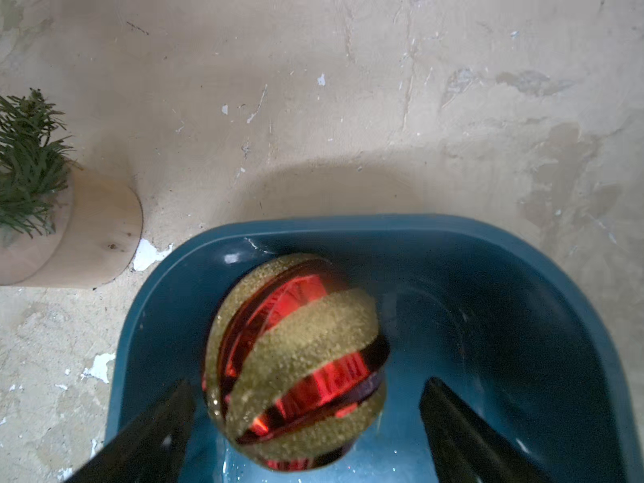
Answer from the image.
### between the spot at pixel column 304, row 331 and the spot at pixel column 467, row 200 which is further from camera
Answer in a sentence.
For the spot at pixel column 304, row 331 versus the spot at pixel column 467, row 200, the deeper object is the spot at pixel column 467, row 200.

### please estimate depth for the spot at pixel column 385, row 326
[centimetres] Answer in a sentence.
From the viewpoint of this photo, the spot at pixel column 385, row 326 is 14.9cm away.

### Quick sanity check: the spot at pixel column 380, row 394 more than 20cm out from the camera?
nope

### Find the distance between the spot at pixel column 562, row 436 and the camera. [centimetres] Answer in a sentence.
The camera is separated from the spot at pixel column 562, row 436 by 9.7cm.

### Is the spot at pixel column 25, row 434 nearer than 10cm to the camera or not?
nope

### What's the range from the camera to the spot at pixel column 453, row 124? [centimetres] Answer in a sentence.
The estimated depth of the spot at pixel column 453, row 124 from the camera is 16.9cm.

